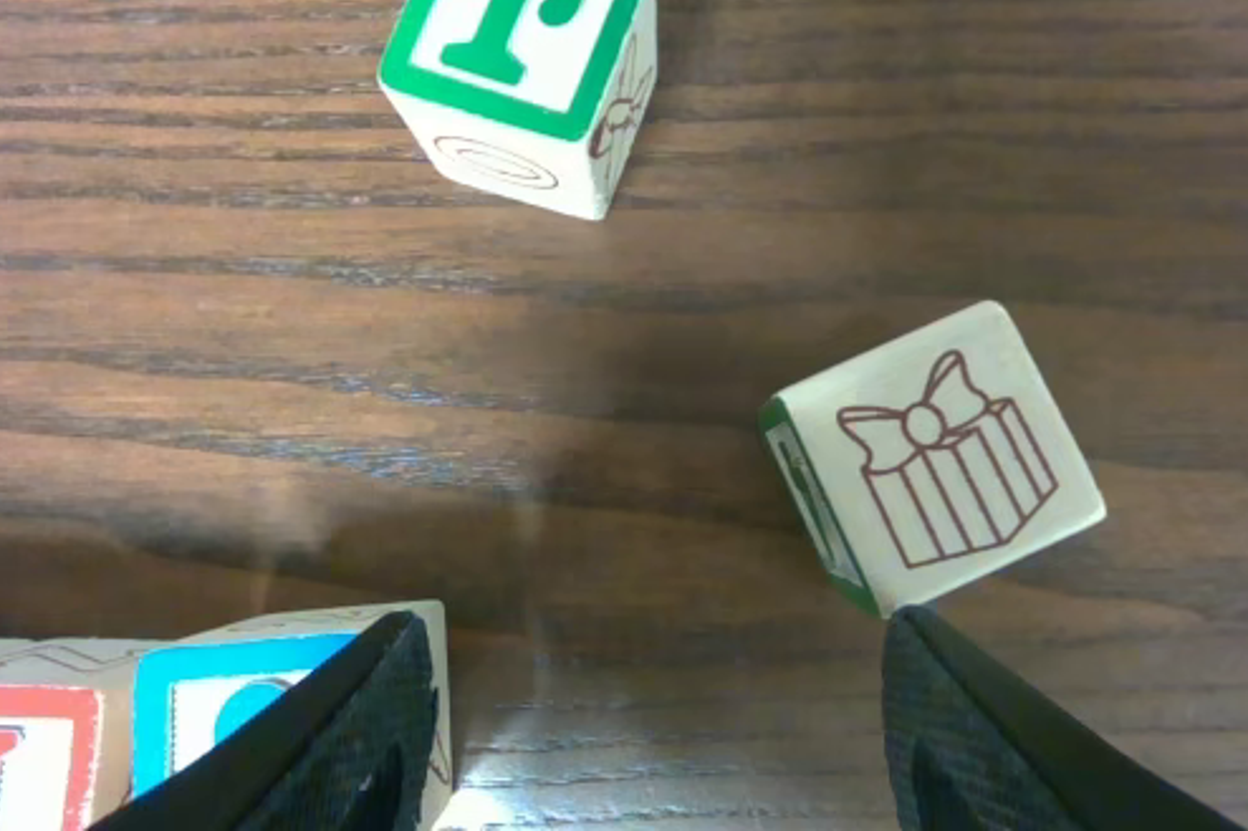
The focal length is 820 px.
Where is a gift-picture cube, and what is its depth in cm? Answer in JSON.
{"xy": [920, 443], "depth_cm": 9.8}
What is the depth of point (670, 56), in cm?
13.9
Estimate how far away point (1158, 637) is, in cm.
12.2
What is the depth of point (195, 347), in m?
0.133
